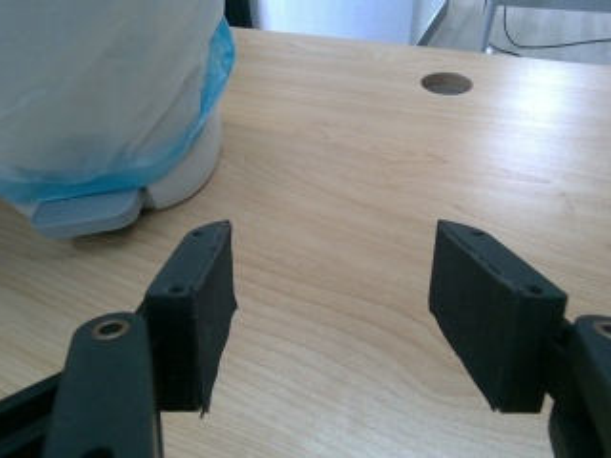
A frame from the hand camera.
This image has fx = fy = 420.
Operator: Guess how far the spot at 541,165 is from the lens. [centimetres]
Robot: Along the camera's viewing axis, the spot at 541,165 is 32 centimetres out.
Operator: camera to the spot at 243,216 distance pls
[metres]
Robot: The spot at 243,216 sits 0.30 metres from the camera.
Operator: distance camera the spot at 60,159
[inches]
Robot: The distance from the camera to the spot at 60,159 is 10 inches.
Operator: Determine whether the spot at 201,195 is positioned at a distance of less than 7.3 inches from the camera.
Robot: no
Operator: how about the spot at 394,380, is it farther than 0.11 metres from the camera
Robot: yes
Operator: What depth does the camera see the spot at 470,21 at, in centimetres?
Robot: Measured from the camera, the spot at 470,21 is 212 centimetres away.
